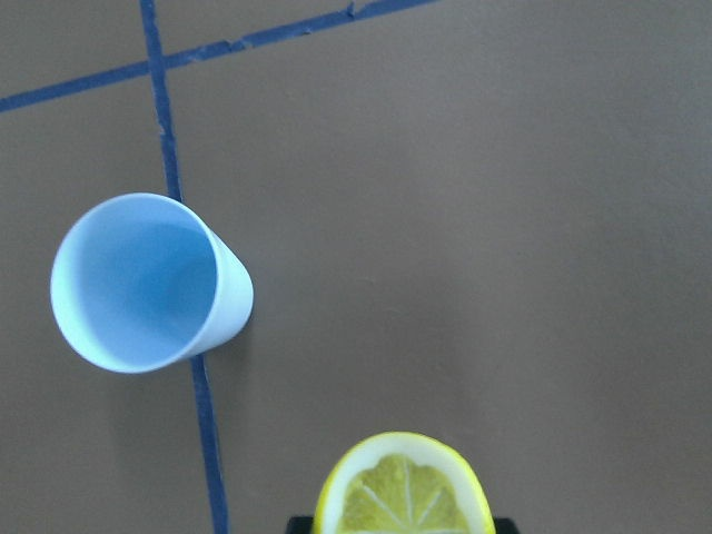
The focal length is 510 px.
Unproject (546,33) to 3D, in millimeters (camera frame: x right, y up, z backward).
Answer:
(113, 138, -306)

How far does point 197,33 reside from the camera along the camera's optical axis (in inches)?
13.01

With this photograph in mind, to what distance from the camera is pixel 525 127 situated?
299 millimetres

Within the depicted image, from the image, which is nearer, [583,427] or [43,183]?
[583,427]

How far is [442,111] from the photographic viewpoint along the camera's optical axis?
30.6cm

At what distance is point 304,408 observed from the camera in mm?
288

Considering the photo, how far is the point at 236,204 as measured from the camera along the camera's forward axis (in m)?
0.31

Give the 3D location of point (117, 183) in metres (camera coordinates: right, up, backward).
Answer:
(-0.150, 0.051, -0.321)

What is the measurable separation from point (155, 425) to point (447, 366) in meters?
0.17

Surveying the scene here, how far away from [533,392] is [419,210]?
11.8cm

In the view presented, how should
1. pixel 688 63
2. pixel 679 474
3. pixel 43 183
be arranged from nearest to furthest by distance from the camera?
pixel 679 474 < pixel 688 63 < pixel 43 183

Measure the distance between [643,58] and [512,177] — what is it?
0.341 ft

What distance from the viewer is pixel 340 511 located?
0.13 metres

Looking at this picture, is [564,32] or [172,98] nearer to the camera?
[564,32]

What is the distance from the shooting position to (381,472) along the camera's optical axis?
0.13 metres

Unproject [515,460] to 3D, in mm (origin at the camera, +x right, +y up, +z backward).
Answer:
(84, -104, -273)

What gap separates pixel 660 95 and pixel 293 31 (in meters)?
0.22

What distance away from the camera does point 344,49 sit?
318 mm

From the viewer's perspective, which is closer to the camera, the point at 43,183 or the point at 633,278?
the point at 633,278

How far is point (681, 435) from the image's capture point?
0.27m

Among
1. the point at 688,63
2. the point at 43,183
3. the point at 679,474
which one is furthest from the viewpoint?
the point at 43,183

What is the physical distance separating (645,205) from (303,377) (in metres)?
0.21

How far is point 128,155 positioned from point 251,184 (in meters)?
0.08
